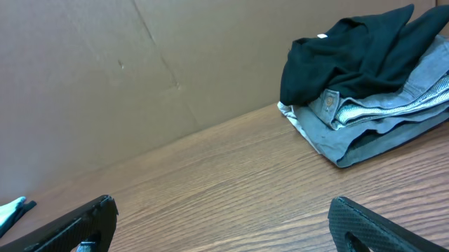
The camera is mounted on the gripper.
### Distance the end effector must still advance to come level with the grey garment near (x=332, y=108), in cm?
Around 25.6 cm to go.

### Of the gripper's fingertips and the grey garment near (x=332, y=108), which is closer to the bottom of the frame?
The gripper's fingertips are nearer the bottom of the frame than the grey garment near (x=332, y=108).

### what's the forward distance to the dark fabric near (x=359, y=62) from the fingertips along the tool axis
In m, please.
0.303 m from the fingertips.

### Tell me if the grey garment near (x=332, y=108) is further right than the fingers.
yes

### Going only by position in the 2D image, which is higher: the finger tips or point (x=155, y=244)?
The finger tips are higher in the 2D image.

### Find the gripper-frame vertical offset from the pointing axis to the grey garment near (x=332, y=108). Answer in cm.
Move 4.9 cm down.

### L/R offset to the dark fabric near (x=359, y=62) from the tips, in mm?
Roughly 219 mm to the right.

